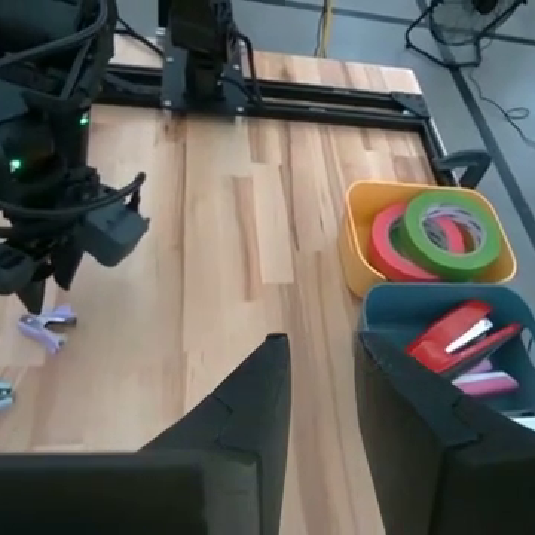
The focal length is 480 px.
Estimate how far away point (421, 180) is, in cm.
75.2
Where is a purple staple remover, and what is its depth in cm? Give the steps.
Location: (36, 321)
Edges: (35, 340), (59, 306)
Span in pixels = √((59 − 35)² + (340 − 306)²) = 42 px
True span ≈ 4.1 cm
Distance = focal length × true span / span in pixels = 480 × 4.1 / 42 = 46.9 cm
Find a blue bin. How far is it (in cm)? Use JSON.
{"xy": [401, 306], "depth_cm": 55.5}
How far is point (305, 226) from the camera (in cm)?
65.4
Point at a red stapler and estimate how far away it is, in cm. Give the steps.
Location: (458, 342)
Edges: (445, 314), (480, 360)
Span in pixels = √((480 − 445)² + (360 − 314)²) = 58 px
True span ≈ 6.0 cm
Distance = focal length × true span / span in pixels = 480 × 6.0 / 58 = 49.7 cm
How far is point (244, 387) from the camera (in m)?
0.076
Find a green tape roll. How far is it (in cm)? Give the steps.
Location: (458, 268)
Edges: (406, 211), (495, 259)
Span in pixels = √((495 − 406)² + (259 − 211)²) = 101 px
True span ≈ 11.9 cm
Distance = focal length × true span / span in pixels = 480 × 11.9 / 101 = 56.6 cm
